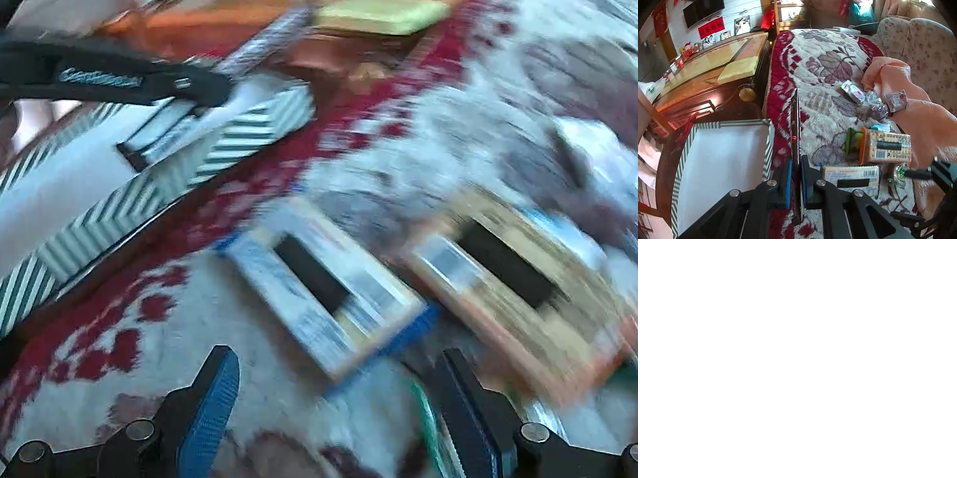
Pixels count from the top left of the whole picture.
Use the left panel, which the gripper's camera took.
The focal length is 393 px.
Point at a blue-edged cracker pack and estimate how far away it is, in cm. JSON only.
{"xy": [333, 285], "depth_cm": 19.2}
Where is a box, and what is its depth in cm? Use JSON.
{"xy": [99, 208], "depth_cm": 23.1}
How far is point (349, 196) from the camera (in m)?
0.273
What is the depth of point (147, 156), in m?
0.181
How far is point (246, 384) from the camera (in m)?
0.192
